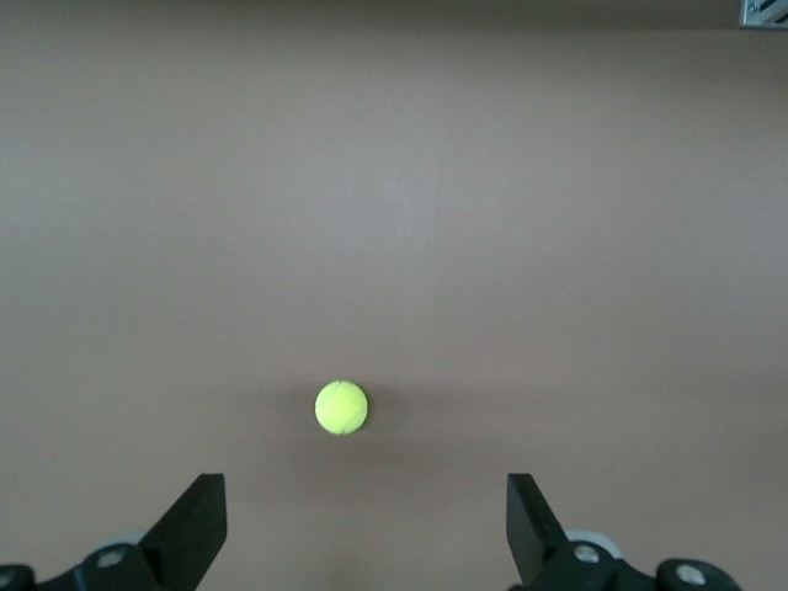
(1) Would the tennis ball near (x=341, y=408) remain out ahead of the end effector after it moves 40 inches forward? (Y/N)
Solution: N
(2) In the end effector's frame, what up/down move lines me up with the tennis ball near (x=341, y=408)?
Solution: You'd move 4.2 inches down.
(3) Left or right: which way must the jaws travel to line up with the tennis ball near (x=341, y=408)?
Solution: Looks like left.
